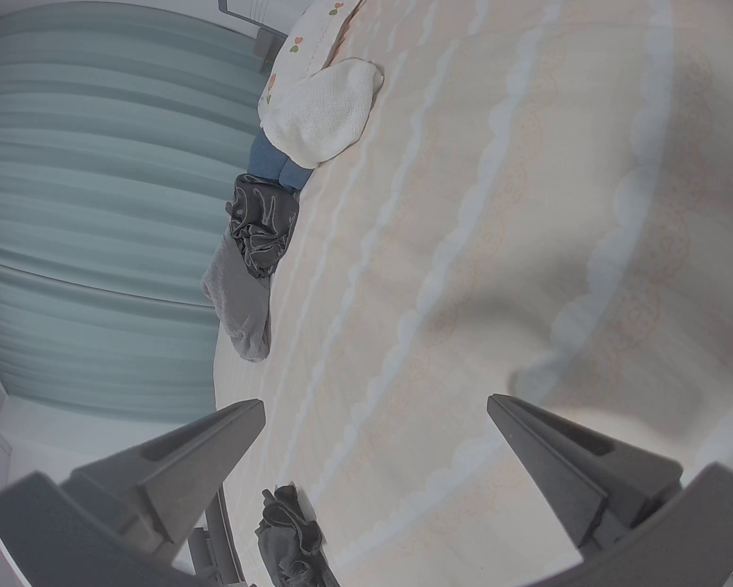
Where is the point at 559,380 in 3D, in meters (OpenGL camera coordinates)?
(0.078, -0.036, -0.081)

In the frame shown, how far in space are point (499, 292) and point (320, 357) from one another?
0.620 feet

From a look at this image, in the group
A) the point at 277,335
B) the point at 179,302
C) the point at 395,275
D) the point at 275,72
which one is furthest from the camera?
the point at 179,302

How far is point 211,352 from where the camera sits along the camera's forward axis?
176.4 cm

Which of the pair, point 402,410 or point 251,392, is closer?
point 402,410

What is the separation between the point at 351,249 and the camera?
22.2 cm

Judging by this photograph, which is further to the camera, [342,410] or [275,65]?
[275,65]

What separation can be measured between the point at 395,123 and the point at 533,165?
14.2 centimetres

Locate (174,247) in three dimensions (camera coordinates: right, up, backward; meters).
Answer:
(-1.174, 0.268, -1.251)

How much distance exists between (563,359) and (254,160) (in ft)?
1.40

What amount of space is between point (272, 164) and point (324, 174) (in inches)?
3.59

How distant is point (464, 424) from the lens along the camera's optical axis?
113 mm

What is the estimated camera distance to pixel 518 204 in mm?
103

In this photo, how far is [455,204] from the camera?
134 millimetres

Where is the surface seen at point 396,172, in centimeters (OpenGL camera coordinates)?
(2.4, 9.6, -18.2)

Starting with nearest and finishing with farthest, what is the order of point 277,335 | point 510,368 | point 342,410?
point 510,368 < point 342,410 < point 277,335

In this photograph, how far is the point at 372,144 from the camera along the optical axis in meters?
0.22

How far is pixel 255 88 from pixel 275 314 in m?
1.42

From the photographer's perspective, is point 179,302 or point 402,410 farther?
point 179,302

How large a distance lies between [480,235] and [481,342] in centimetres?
5.5

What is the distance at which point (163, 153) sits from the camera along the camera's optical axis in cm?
95.0

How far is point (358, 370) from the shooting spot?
0.629ft

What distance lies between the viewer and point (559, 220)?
87 millimetres
